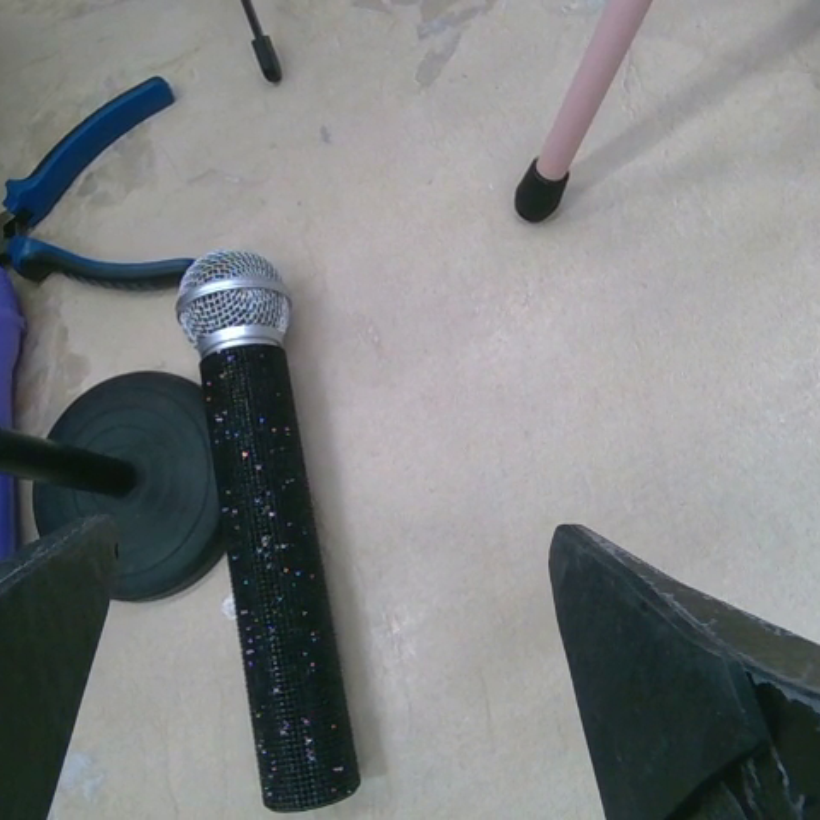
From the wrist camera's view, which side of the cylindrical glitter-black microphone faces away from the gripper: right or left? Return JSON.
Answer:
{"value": "left"}
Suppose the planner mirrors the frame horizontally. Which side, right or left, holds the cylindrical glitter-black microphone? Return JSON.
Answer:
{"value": "right"}
